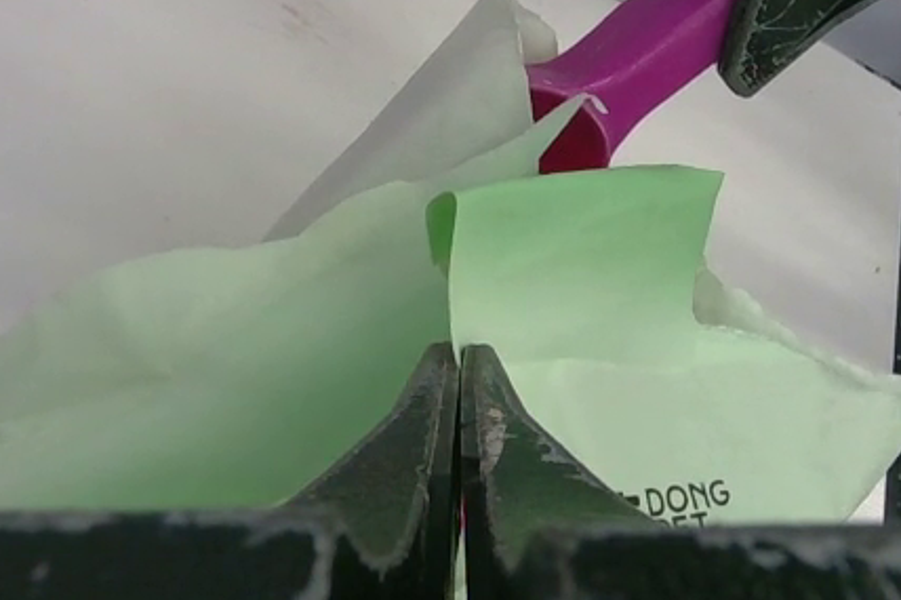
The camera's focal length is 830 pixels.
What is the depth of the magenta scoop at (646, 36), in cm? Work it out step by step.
Real size ≈ 2.7 cm
Edges: (622, 3), (683, 86)
Size in pixels = √((683 − 622)² + (86 − 3)²) = 103 px
Distance = focal length × real size / size in pixels = 830 × 2.7 / 103 = 21.8 cm
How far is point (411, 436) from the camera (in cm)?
9.9
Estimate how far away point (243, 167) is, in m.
0.455
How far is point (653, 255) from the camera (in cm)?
19.4
